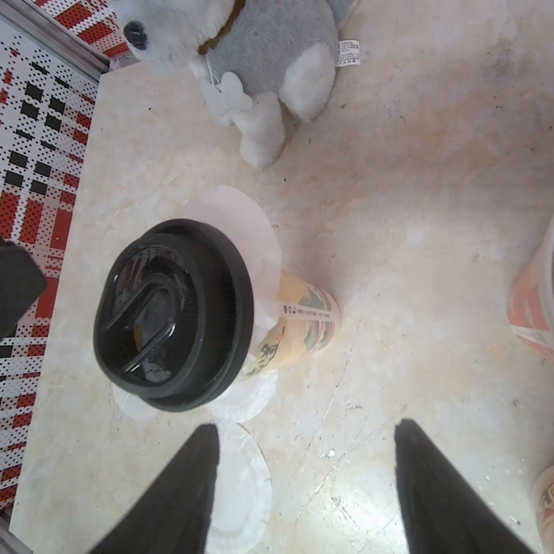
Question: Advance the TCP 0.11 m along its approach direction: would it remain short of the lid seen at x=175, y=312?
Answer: Nope

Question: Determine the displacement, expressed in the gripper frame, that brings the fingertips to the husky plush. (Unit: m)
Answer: 0.042 to the left, 0.130 up and 0.259 forward

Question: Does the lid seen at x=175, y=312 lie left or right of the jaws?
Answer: left

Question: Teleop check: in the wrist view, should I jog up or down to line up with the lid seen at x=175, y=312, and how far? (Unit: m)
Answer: 0.011 up

